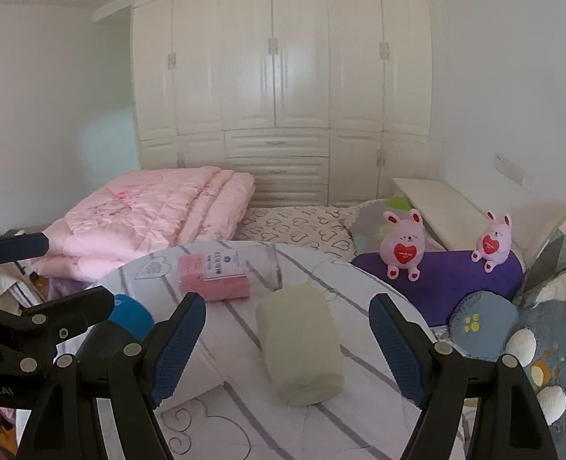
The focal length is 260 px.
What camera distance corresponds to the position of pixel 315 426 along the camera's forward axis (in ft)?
0.600

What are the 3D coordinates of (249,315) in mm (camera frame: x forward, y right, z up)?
(314, -42, -107)

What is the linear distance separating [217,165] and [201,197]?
823mm

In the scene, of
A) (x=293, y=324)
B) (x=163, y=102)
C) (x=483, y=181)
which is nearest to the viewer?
(x=293, y=324)

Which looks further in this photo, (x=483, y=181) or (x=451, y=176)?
(x=451, y=176)

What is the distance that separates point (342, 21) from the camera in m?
1.321

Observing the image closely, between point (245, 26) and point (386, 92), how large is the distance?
1100 millimetres

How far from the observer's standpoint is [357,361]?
0.800ft

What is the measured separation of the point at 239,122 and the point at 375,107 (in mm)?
985

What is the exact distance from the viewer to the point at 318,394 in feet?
0.632

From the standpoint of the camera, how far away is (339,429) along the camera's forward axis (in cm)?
17.8

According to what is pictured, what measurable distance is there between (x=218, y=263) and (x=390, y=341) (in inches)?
10.09

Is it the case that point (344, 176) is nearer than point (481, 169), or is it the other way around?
point (481, 169)

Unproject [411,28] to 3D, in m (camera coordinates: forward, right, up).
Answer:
(1.256, 0.904, 1.434)

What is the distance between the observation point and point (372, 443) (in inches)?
6.31

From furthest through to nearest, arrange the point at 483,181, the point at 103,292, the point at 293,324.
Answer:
the point at 483,181
the point at 293,324
the point at 103,292

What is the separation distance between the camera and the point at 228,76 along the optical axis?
5.232 feet

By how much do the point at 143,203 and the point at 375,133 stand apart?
155.0 centimetres

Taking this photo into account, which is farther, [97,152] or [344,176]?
[97,152]

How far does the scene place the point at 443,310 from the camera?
0.584 m

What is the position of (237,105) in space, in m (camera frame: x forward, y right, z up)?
(1.696, -0.325, 0.893)

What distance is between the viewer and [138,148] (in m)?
1.876

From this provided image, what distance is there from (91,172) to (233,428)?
291.7 cm
